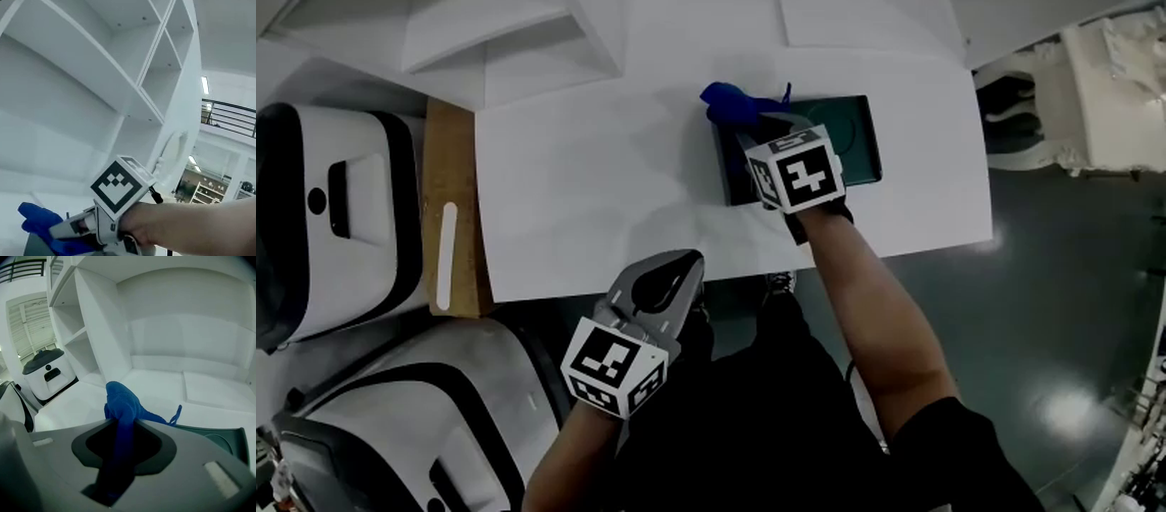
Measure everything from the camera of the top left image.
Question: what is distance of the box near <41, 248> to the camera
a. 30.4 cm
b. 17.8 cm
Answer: b

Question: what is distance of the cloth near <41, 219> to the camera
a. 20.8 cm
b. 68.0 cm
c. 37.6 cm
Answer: a

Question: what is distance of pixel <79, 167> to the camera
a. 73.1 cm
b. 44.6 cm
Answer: a

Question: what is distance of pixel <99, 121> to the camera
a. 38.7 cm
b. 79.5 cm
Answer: b

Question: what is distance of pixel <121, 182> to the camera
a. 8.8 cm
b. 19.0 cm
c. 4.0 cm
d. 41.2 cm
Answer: b

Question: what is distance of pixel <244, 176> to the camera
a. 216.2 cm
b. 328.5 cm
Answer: b

